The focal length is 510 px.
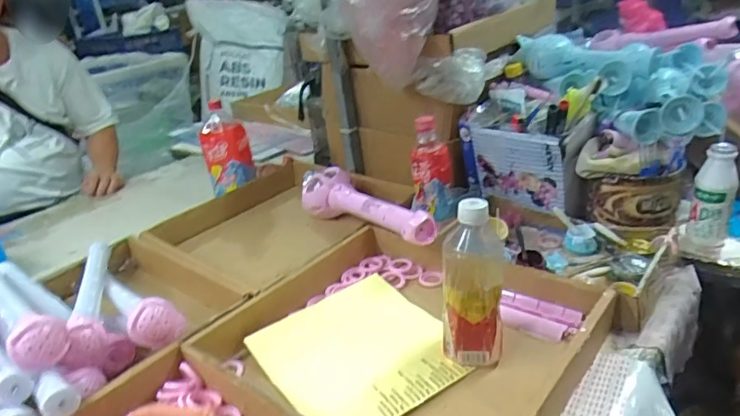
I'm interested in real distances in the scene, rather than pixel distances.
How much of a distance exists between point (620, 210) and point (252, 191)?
653 millimetres

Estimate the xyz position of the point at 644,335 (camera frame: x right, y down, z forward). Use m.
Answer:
(0.319, 0.148, 0.594)

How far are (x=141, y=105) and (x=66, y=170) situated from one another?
70.0 cm

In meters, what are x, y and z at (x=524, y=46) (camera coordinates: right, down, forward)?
(0.268, -0.280, 0.884)

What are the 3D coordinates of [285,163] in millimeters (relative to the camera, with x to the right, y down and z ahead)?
(-182, -96, 1094)

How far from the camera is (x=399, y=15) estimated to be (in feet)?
2.481

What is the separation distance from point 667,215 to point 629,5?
0.962 m

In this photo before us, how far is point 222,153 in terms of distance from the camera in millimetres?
1027

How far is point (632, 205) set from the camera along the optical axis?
2.406 ft

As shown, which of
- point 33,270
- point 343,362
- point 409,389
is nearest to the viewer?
point 409,389

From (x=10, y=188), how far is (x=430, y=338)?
112.0 centimetres

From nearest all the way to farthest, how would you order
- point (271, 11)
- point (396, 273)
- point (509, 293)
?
point (509, 293)
point (396, 273)
point (271, 11)

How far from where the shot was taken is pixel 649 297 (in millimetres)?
599

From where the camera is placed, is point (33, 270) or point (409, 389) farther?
point (33, 270)

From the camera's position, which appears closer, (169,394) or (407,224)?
(169,394)

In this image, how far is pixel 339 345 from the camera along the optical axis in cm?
61.0

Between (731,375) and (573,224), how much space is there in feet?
1.330

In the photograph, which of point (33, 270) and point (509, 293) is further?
point (33, 270)

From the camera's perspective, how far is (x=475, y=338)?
548 mm

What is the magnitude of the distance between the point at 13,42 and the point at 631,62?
4.188 ft

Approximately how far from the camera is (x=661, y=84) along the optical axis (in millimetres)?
785

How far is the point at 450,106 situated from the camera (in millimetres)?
835

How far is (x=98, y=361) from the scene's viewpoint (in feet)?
1.928
